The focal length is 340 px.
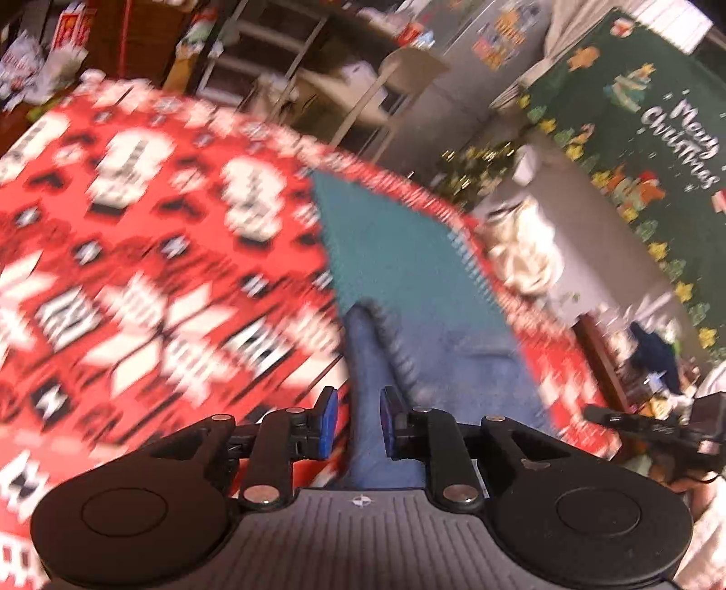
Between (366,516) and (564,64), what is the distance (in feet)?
6.032

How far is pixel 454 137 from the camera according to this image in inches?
65.77

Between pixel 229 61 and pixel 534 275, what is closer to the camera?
pixel 534 275

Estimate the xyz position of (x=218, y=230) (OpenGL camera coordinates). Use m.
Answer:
(-0.120, 0.071, -0.256)

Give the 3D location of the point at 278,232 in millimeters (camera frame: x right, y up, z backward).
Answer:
(-77, 77, -298)

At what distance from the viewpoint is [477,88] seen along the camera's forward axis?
1.399 meters

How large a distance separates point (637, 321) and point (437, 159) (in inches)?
54.06

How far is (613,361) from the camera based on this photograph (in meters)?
0.833

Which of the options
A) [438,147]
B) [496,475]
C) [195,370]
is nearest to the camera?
[496,475]

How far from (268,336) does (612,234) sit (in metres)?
1.434

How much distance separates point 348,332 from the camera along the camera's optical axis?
0.845 ft

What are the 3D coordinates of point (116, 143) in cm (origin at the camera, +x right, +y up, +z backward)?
(-24.2, 17.0, -23.4)

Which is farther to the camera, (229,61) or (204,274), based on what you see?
(229,61)

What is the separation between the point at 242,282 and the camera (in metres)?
0.241

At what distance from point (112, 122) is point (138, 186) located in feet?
0.417

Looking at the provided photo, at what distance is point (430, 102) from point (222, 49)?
107.1 centimetres

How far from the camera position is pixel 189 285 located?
0.694ft

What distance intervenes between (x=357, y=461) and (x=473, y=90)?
185.0 cm

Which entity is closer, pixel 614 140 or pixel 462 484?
pixel 462 484

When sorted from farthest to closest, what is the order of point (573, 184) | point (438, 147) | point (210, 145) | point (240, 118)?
point (438, 147), point (573, 184), point (240, 118), point (210, 145)

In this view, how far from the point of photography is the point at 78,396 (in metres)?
0.127

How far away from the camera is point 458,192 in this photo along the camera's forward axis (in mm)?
1620

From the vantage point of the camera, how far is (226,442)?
0.278ft
